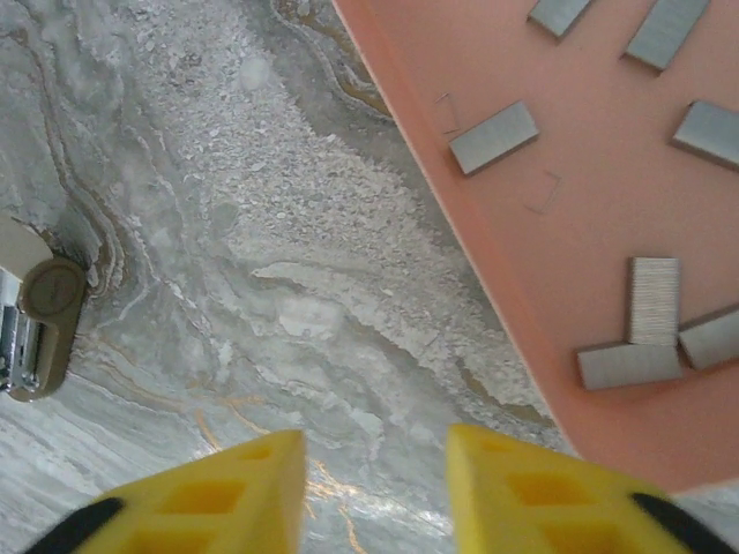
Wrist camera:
Forward distance along the approach axis, fingertips to the staples @ [493, 136]? Answer: 76 millimeters
How far forward until the jaws are level with the salmon tray @ [601, 195]? Answer: 65 millimeters
is the gripper right of the staples @ [493, 136]
Write 1 for yes and 0 for no. Answer: 0
Which way must you shift to be aligned with the salmon tray @ [601, 195]: left or right? Answer: Right
